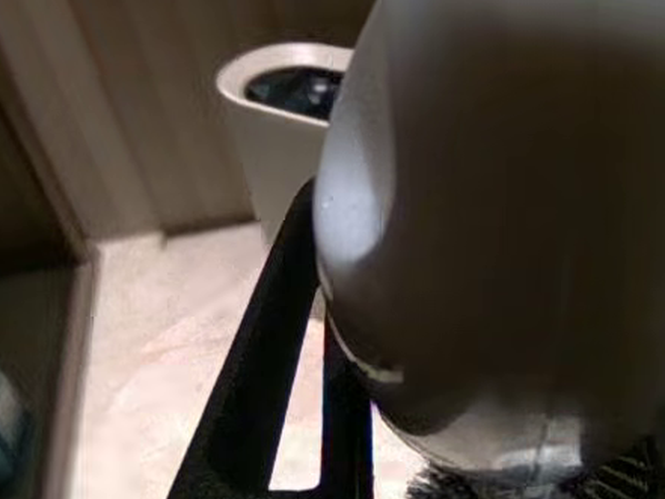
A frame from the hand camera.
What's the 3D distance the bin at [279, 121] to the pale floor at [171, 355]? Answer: Just about 359 mm.
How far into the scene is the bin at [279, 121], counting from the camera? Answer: About 904 mm.
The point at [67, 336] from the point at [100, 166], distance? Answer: Estimated: 208 mm.
